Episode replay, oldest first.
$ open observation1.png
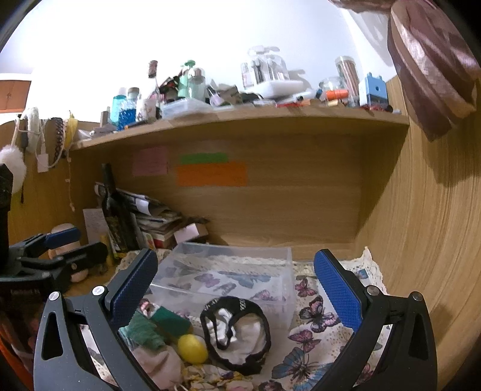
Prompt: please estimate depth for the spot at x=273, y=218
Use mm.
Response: 490 mm

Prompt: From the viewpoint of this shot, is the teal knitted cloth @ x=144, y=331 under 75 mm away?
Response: nope

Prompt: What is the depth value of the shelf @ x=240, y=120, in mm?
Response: 260 mm

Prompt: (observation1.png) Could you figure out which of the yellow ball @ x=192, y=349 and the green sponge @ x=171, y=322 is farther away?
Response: the green sponge

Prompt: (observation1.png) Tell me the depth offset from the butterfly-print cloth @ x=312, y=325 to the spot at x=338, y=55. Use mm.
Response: 111 mm

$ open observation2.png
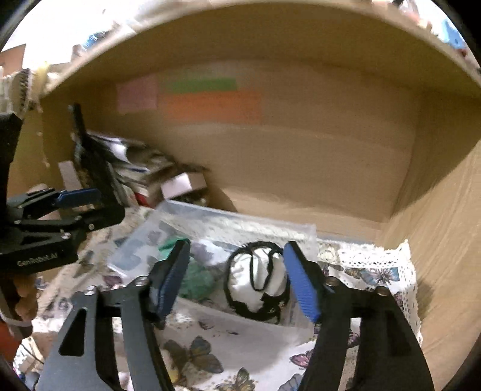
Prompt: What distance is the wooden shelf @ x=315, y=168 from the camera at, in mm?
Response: 326 mm

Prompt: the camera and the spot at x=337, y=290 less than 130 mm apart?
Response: yep

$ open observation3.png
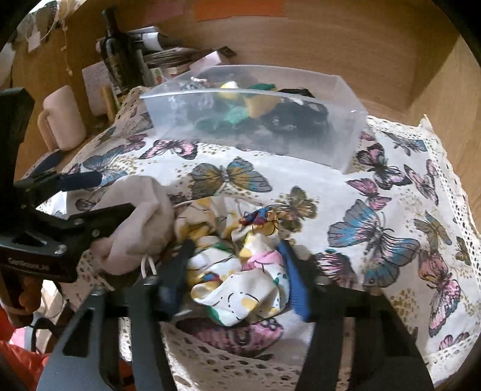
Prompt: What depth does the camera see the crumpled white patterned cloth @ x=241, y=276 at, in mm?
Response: 83 mm

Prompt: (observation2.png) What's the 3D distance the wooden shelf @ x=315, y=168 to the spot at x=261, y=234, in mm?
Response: 162 mm

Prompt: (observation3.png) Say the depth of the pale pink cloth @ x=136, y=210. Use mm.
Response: 111 mm

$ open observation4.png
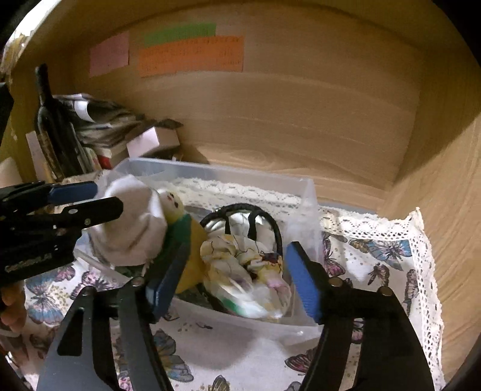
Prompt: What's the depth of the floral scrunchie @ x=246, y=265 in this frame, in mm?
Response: 145 mm

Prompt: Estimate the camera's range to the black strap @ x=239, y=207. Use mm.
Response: 213 mm

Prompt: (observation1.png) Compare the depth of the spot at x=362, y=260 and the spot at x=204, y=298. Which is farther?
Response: the spot at x=362, y=260

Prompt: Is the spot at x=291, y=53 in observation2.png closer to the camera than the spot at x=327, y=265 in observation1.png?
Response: nope

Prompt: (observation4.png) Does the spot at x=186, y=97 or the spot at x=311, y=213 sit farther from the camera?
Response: the spot at x=186, y=97

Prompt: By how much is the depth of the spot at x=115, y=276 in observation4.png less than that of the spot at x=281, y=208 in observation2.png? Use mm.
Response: 289 mm

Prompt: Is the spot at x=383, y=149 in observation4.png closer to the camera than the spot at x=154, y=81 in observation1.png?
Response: yep

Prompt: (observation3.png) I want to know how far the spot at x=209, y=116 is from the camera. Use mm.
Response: 188 mm

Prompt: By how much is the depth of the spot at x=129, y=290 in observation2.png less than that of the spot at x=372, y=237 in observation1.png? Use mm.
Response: 269 mm

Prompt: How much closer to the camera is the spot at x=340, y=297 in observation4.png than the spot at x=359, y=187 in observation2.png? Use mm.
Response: 248 mm

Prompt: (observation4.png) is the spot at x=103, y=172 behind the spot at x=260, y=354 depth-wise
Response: yep

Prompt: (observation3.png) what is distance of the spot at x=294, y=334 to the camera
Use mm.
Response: 76 mm

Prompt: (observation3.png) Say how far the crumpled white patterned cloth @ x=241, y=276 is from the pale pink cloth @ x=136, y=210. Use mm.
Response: 80 mm

